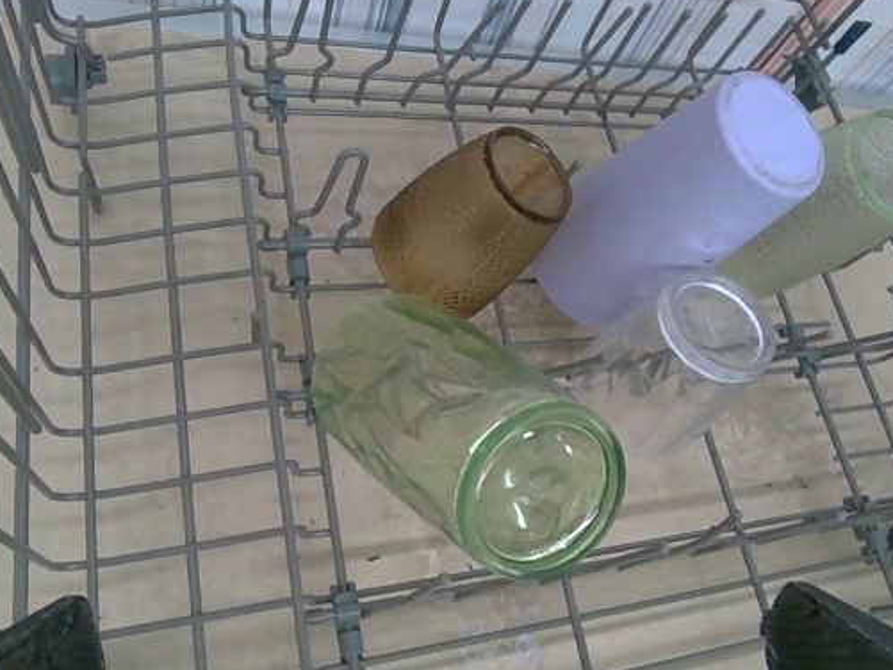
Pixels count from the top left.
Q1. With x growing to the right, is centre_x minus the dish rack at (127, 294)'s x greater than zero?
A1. yes

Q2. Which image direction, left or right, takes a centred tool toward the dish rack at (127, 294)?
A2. left

